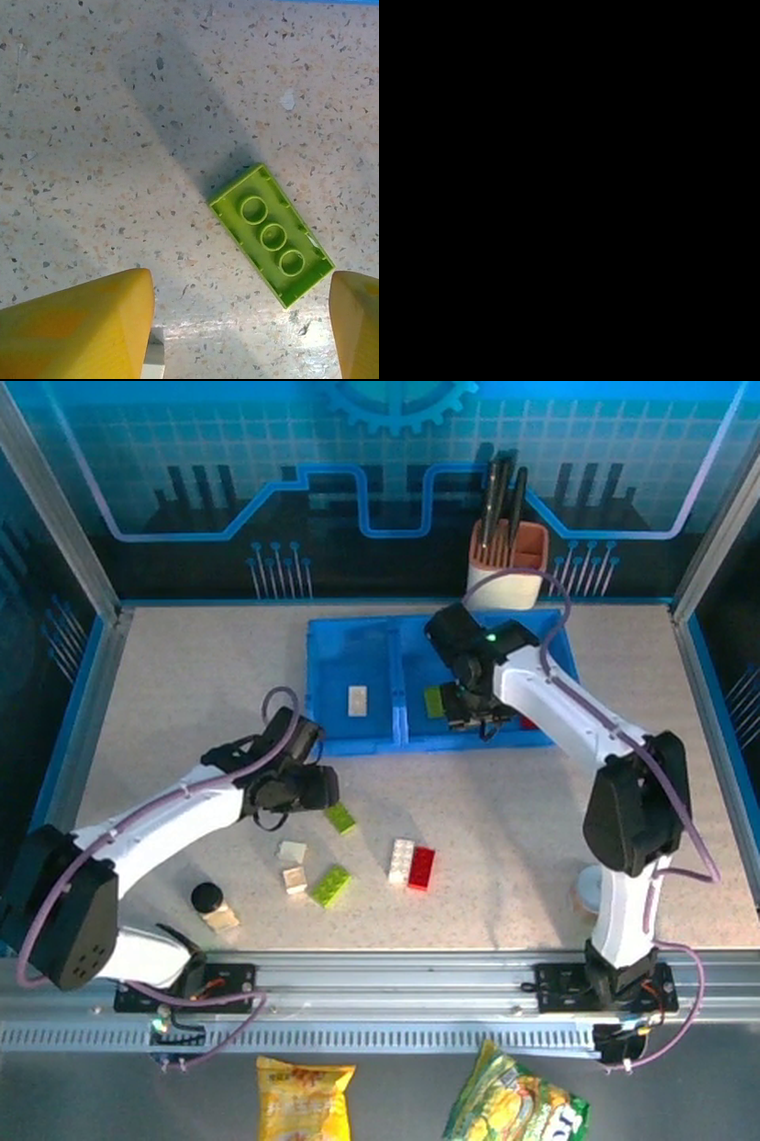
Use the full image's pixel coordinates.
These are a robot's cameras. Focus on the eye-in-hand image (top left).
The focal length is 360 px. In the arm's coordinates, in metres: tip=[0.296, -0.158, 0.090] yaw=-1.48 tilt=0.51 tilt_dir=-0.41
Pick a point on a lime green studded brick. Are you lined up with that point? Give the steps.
Lime green studded brick: pixel (272, 234)
Where the gripper would land: (198, 225)
Offset right in the image ~ 0.034 m
Offset up in the image ~ -0.004 m
Image right, in the arm's axes = (cos(yaw), sin(yaw)) = (cos(-1.48), sin(-1.48)) = (0.091, -0.996)
Image up, in the arm's axes = (-sin(yaw), cos(yaw)) = (0.996, 0.091)
Move = offset right * image right + offset up * image up = 0.034 * (0.091, -0.996) + (-0.004) * (0.996, 0.091) = (-0.001, -0.034) m
Goal = tip + move = (0.296, -0.158) + (-0.001, -0.034) = (0.295, -0.192) m
Distance to move = sqrt((-0.001)**2 + (-0.034)**2) = 0.034 m
Lined up (within 0.02 m)? 0.034 >= 0.02, so no
